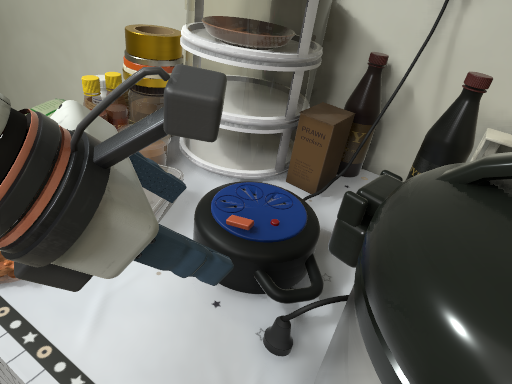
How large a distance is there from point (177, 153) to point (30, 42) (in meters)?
1.041

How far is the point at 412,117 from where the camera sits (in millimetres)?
715

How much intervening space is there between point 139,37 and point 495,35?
639mm

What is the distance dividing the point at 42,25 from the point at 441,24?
1.305m

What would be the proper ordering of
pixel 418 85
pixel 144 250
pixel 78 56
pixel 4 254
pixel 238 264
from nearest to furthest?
1. pixel 4 254
2. pixel 144 250
3. pixel 238 264
4. pixel 418 85
5. pixel 78 56

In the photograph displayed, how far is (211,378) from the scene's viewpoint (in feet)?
1.186

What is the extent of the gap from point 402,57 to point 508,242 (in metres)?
0.607

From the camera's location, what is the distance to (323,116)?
0.626 m

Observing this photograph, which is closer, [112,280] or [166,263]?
[166,263]

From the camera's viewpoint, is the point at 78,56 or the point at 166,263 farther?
the point at 78,56

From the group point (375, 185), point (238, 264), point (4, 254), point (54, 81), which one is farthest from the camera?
point (54, 81)

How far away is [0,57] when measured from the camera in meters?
1.513

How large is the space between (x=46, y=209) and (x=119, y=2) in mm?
1080

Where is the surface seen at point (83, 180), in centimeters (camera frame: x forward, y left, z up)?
(15.2, 7.5, 0.5)

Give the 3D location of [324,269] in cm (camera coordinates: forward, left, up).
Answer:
(51.7, -10.1, -11.5)

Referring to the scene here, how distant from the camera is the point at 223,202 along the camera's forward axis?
489 mm

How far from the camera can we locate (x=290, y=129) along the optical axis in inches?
26.23

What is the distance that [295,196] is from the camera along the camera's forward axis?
1.763 feet

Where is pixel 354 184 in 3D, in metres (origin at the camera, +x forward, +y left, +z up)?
(0.742, -0.209, 0.016)

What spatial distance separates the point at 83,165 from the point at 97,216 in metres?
0.024

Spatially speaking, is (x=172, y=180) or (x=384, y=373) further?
(x=172, y=180)

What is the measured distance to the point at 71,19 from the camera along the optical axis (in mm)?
1162

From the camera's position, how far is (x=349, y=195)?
26.4 cm
